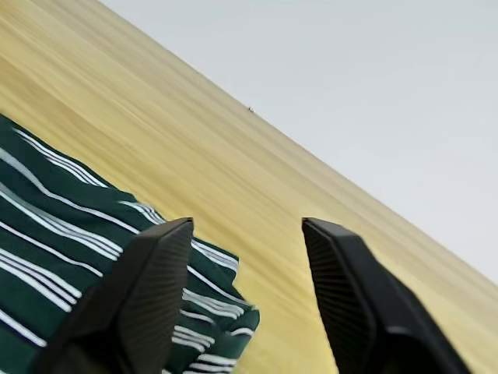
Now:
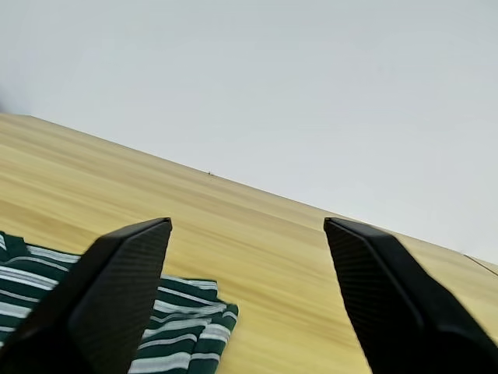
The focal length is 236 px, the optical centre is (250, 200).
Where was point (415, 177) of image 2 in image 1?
[481, 183]
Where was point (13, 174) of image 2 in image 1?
[22, 32]
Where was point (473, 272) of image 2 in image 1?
[495, 306]
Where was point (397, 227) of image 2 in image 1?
[432, 232]
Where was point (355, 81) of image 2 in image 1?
[464, 40]
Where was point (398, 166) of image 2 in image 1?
[467, 164]
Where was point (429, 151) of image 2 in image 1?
out of view
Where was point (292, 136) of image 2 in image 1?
[356, 89]
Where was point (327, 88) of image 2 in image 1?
[424, 37]
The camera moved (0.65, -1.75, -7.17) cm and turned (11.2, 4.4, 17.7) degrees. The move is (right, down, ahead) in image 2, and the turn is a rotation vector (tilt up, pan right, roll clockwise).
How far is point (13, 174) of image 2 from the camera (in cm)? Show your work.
Same point in image 1: (22, 32)
Lens distortion: too large to triangulate
Depth by eye: about 38.9 cm
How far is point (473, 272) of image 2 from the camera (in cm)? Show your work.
Same point in image 1: (495, 306)
Lens distortion: too large to triangulate
Depth by eye: about 58.4 cm
